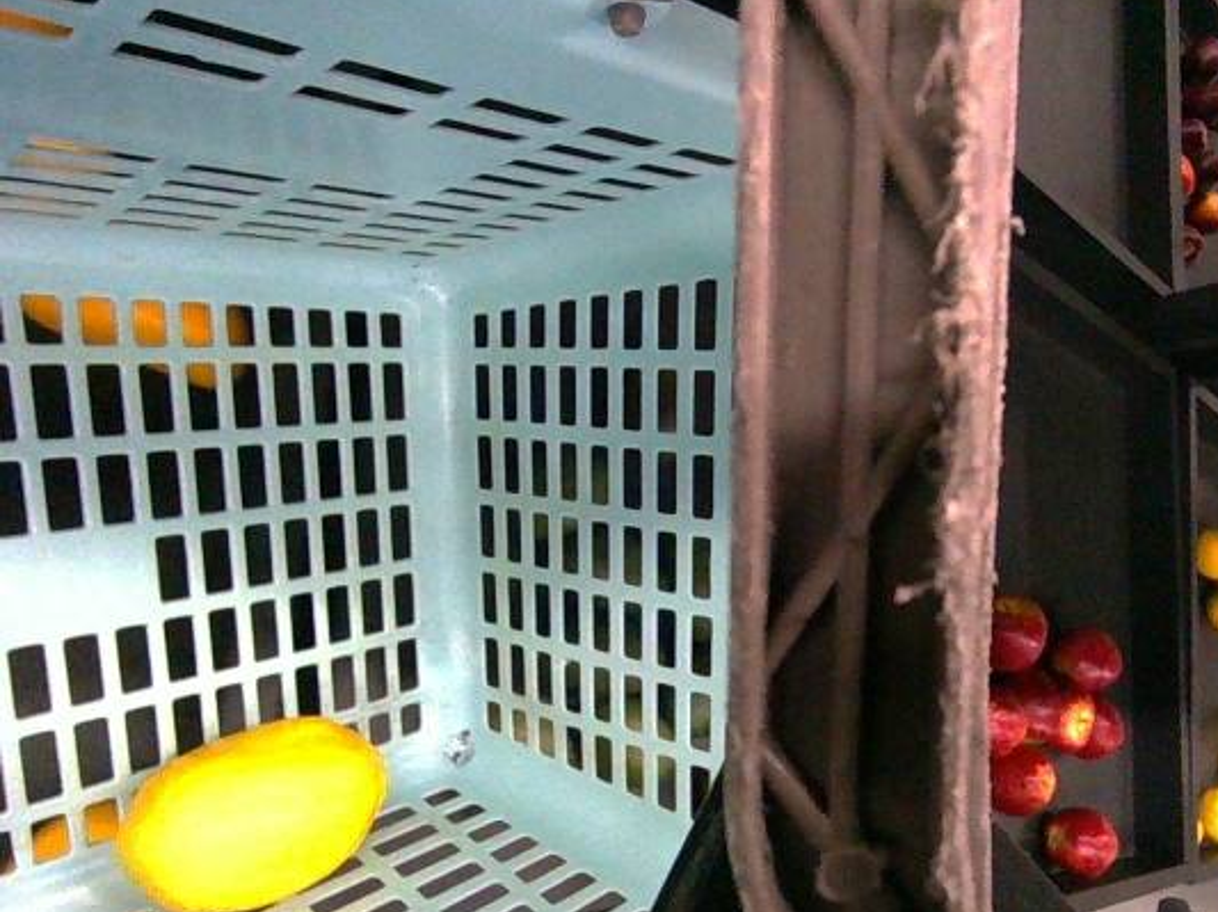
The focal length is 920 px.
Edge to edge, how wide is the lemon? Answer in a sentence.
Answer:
From the image, the width of the lemon is estimated at 56 millimeters.
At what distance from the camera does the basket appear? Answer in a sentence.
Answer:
From the lens, the basket is about 327 millimeters away.
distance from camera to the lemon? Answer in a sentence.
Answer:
Looking through the camera, the lemon is about 287 millimeters away.
